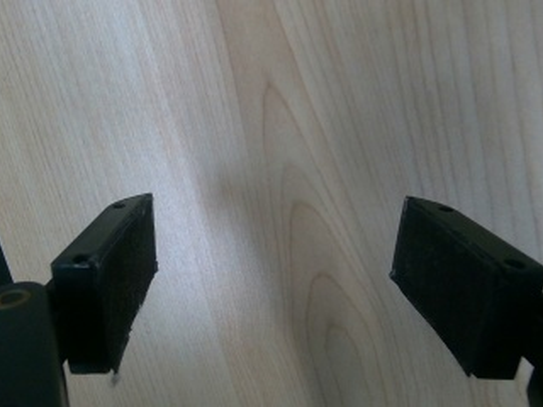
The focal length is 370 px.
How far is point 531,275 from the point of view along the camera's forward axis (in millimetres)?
70

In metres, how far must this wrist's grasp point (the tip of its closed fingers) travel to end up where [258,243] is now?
0.038

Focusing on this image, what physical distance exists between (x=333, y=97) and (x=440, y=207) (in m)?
0.065

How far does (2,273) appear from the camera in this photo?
0.209m

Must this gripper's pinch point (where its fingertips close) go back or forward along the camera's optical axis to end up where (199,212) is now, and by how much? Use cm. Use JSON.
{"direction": "forward", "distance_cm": 3.5}

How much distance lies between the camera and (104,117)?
141 mm

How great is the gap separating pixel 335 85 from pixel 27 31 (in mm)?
122

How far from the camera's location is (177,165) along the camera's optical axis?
0.145 metres

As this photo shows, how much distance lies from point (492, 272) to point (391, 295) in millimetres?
85

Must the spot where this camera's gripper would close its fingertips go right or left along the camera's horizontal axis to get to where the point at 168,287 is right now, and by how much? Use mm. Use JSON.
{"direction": "left", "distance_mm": 42}

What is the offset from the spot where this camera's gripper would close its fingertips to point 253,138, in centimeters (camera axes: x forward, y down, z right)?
(3.1, -3.2, -0.6)

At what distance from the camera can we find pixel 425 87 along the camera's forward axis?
14.4 centimetres

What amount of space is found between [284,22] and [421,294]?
10.6cm

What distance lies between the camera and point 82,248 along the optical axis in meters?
0.068

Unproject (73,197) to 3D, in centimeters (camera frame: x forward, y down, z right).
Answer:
(14.5, -0.2, -8.1)

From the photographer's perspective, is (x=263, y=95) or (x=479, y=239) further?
(x=263, y=95)

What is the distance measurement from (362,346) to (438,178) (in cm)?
7.4

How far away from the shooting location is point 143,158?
14.4 centimetres

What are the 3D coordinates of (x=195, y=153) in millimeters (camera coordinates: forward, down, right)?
(144, -20, -30)

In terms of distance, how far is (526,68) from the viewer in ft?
0.470

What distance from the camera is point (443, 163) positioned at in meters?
0.147

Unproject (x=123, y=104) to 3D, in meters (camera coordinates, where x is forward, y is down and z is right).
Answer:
(0.141, -0.039, -0.059)

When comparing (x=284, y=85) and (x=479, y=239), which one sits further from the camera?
(x=284, y=85)

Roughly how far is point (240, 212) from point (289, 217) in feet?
0.065
